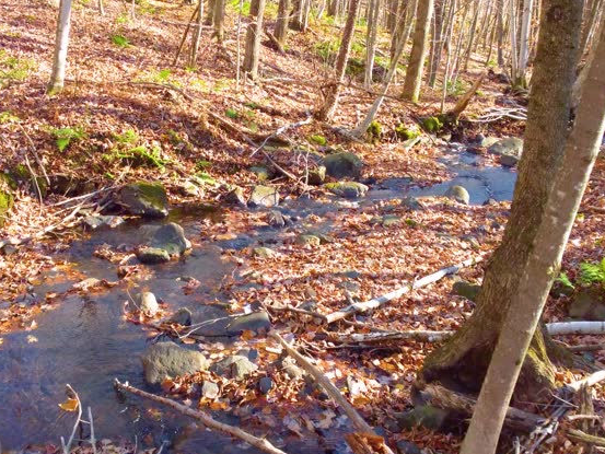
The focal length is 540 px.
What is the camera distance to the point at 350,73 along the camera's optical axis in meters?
22.4

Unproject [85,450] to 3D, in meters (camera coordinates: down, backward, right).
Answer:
(2.02, -4.69, -1.96)

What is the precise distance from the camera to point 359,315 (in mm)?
6945

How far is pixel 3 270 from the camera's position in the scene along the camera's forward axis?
7.66m

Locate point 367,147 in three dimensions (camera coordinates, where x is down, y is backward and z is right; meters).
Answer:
(-2.30, -15.79, 1.82)

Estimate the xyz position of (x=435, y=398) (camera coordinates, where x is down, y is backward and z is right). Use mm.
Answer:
(1494, -4842, 1145)

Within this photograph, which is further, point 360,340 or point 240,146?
point 240,146

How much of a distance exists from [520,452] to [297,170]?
9.85 m

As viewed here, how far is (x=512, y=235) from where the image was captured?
14.3ft

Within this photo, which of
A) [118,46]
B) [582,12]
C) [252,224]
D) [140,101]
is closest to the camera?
[582,12]

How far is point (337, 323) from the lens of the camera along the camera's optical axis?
6.75 m

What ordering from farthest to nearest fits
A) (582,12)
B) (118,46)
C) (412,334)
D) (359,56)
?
1. (359,56)
2. (118,46)
3. (412,334)
4. (582,12)

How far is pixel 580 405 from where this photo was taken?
4.37 m

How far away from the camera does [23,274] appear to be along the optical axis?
7.71 meters

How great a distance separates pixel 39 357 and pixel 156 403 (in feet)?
5.50

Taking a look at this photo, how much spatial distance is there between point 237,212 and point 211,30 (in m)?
12.4

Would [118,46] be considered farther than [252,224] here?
Yes

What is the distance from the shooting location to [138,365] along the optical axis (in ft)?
19.8

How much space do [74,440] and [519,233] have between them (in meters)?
4.28

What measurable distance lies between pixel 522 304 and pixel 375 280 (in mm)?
5013

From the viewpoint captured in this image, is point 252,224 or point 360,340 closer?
point 360,340

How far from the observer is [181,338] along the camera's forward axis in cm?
658

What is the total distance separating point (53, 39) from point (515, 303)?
16.1 m
